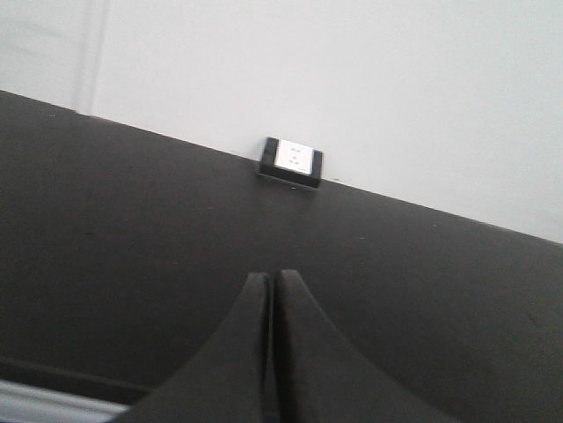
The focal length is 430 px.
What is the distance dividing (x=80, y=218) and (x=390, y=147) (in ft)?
2.435

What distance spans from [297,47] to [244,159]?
287 mm

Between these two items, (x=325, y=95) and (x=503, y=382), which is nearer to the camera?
(x=503, y=382)

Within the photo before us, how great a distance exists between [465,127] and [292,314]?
42.62 inches

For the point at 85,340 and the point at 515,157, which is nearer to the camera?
the point at 85,340

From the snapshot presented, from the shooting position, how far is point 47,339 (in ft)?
1.302

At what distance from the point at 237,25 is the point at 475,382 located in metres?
0.807

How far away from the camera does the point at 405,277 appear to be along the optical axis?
730 millimetres

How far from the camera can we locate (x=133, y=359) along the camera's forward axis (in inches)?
15.96

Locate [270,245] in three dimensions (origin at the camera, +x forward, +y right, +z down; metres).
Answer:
(0.692, -0.005, 0.086)

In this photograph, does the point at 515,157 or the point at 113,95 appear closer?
the point at 113,95

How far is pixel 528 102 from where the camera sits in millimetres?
1031

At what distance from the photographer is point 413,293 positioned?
68.7 centimetres

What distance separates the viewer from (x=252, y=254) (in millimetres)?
652

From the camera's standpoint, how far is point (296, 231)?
76.8 cm

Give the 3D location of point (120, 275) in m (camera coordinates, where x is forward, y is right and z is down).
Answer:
(0.512, -0.180, 0.099)

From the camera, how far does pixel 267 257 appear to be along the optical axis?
2.147 ft

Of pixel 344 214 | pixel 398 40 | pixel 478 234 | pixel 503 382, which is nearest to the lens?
pixel 503 382

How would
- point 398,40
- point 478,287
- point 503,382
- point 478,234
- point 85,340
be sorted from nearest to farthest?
point 85,340 → point 503,382 → point 478,287 → point 398,40 → point 478,234

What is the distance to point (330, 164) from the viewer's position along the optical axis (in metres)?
1.087

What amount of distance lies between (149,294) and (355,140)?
70.7 cm

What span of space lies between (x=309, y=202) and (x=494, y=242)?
0.465 metres

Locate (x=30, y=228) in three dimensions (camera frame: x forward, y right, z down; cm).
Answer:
(54.8, -30.7, 4.7)
